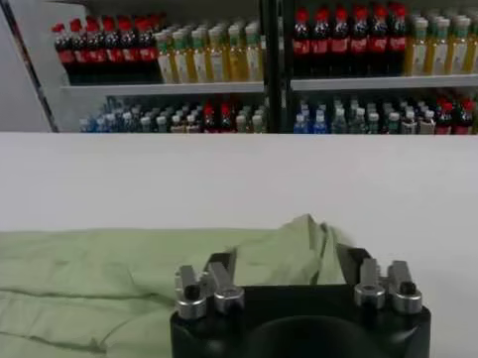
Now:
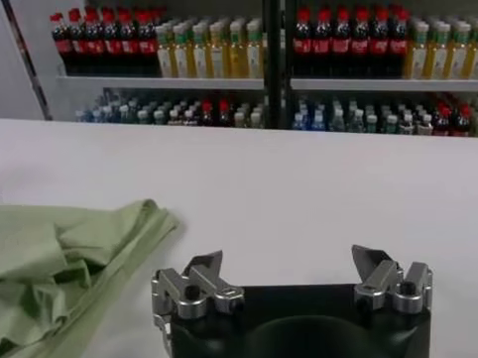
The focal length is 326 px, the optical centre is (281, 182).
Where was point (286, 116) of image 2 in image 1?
[287, 117]
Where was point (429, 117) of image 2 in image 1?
[432, 113]
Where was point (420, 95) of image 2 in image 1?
[422, 91]
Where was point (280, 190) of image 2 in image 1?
[278, 196]
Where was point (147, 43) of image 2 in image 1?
[147, 50]
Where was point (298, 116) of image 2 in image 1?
[299, 117]
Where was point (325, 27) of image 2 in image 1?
[324, 27]
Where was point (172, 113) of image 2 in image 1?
[174, 118]
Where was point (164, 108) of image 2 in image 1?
[166, 114]
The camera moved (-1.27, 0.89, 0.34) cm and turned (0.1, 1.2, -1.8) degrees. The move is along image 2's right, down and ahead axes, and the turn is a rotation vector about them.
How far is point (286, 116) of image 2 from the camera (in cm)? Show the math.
In image 1: (287, 117)
Lens distortion: small
With the camera's turn undone = (287, 117) rotated by (-0.1, -1.2, 1.8) degrees = (282, 118)
Shift in x = 282 − 286 = -4 px, too small to triangulate
Depth ≈ 129.8 cm
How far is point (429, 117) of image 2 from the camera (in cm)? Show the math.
In image 1: (432, 113)
Lens distortion: small
With the camera's turn undone = (432, 113) rotated by (-0.1, -1.2, 1.8) degrees = (426, 119)
Shift in x = 426 − 429 = -3 px, too small to triangulate
Depth ≈ 131.7 cm
